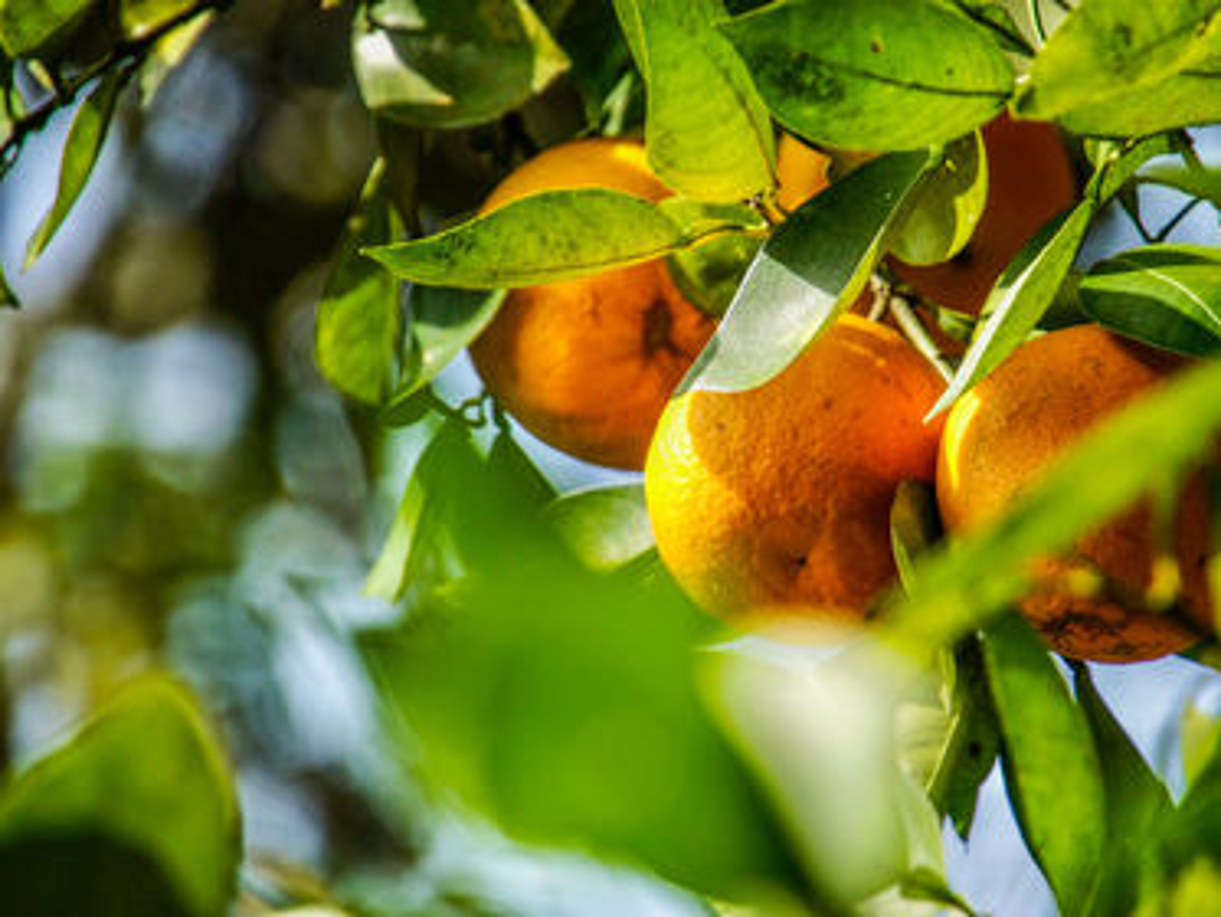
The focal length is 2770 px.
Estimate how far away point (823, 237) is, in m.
0.574
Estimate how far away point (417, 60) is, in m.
0.725
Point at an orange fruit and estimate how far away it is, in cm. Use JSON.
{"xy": [1114, 548], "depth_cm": 55.9}
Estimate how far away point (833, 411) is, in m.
0.601
